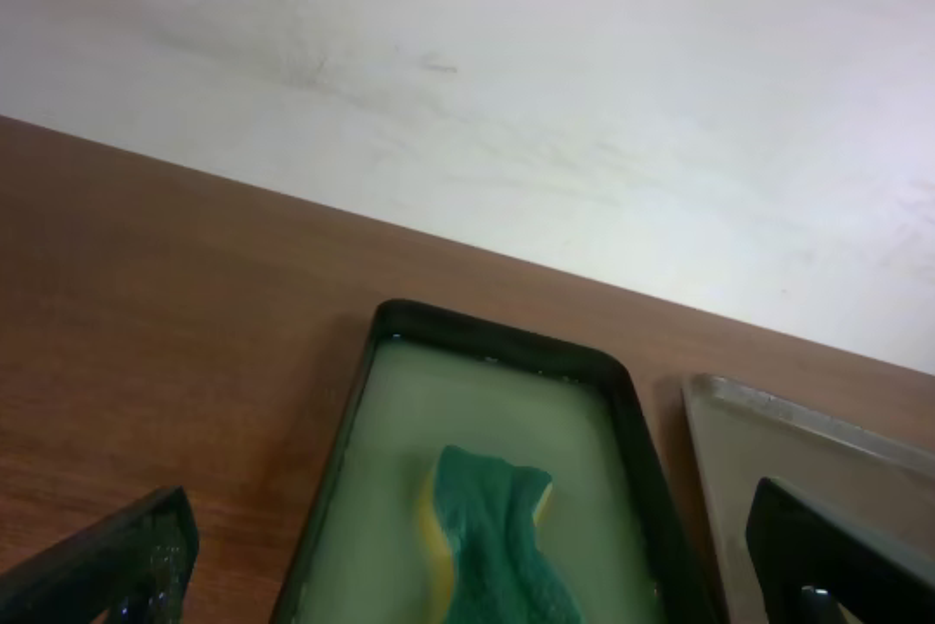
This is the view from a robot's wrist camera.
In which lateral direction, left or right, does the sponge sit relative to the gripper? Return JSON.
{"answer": "right"}
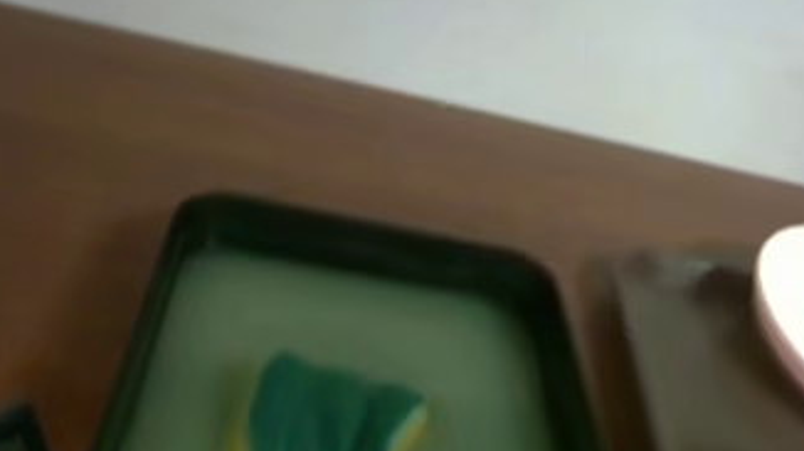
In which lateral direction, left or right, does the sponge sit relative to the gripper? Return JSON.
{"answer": "left"}
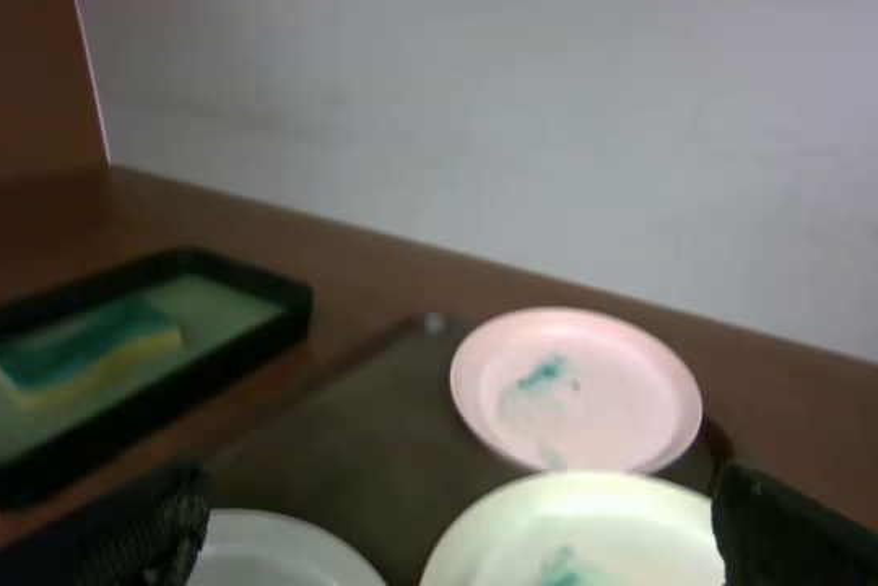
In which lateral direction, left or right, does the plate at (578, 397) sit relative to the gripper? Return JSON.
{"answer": "right"}
